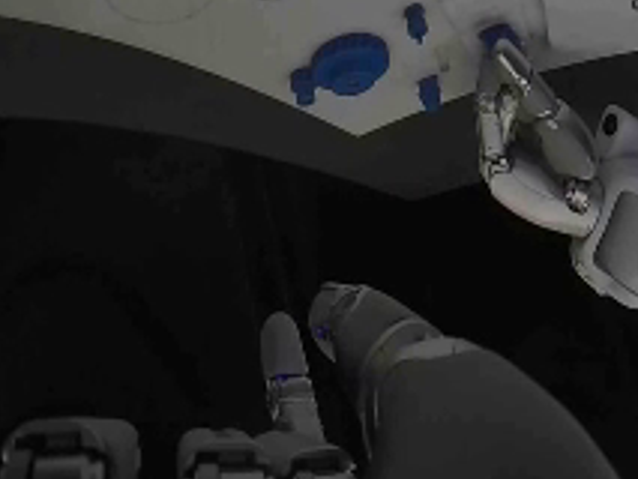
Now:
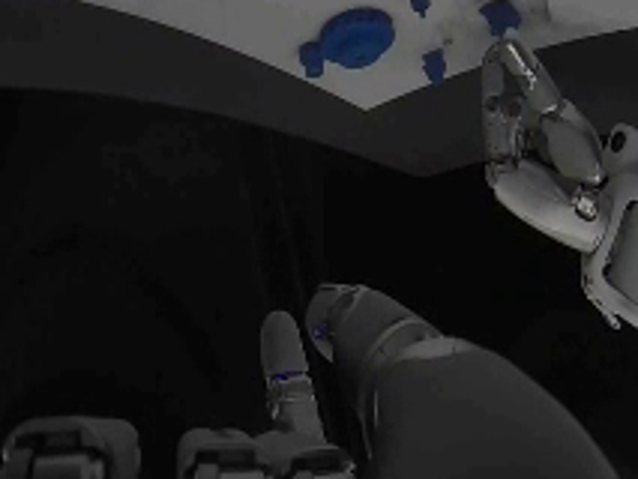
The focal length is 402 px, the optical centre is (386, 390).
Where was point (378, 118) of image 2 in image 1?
[371, 144]
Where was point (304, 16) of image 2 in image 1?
[295, 42]
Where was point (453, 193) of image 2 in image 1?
[446, 212]
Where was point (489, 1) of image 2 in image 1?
[488, 26]
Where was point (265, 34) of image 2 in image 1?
[254, 60]
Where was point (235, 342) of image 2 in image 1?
[224, 371]
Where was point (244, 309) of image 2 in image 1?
[233, 337]
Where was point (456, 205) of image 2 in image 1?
[447, 227]
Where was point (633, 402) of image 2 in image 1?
[626, 420]
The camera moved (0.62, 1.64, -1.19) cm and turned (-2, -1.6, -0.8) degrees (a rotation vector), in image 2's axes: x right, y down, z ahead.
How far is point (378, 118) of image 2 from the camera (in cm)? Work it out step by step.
Same point in image 1: (371, 144)
Lens distortion: too large to triangulate
Depth by eye ~ 50.1 cm
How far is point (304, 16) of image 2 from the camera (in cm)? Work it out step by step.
Same point in image 1: (295, 42)
Lens distortion: too large to triangulate
Depth by eye ~ 24.8 cm
